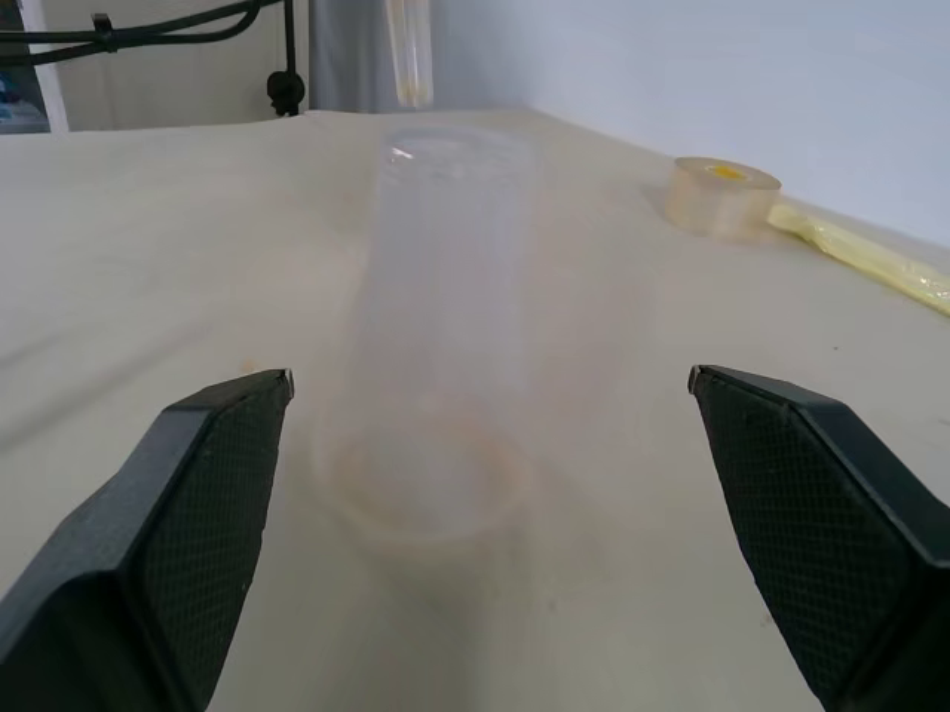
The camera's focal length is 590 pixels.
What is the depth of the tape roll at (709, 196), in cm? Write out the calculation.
Real span ≈ 8.5 cm
Opposite edges: (671, 185), (768, 213)
Span in the image = √((768 - 671)² + (213 - 185)²) = 101 px
Depth = focal length × real span / span in the image = 590 × 8.5 / 101 = 49.7 cm
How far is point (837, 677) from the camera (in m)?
0.066
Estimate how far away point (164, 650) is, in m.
0.060
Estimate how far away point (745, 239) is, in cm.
50.6
